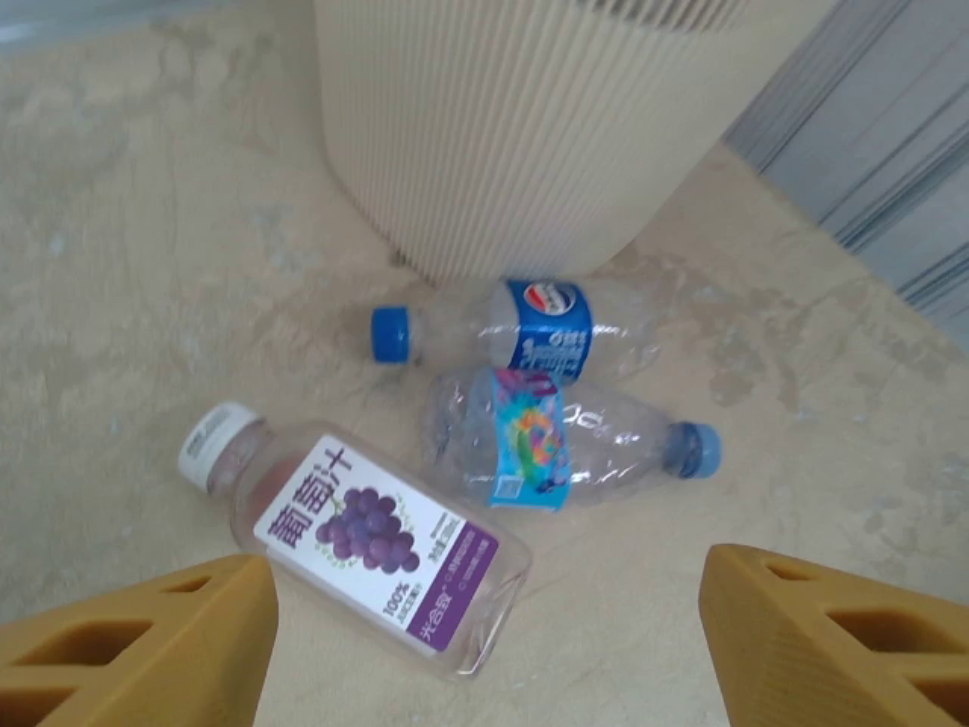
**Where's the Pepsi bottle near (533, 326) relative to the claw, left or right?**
Right.

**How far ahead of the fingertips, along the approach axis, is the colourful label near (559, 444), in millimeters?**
168 mm.

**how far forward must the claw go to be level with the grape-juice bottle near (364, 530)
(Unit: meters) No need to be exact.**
0.12 m.

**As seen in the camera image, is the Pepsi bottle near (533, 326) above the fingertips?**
Yep.

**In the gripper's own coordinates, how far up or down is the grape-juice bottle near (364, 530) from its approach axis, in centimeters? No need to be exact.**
Down: 10 cm.

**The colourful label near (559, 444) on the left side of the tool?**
Nope.

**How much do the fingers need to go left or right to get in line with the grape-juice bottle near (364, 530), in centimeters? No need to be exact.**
Left: 5 cm.

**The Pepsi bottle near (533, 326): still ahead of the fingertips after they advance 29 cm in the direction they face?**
Nope.

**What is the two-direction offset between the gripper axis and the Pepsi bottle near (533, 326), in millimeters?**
Right: 26 mm; down: 46 mm.

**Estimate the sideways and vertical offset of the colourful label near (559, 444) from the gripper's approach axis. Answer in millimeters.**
Right: 37 mm; down: 89 mm.

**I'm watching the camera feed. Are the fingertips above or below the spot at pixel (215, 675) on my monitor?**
Above.

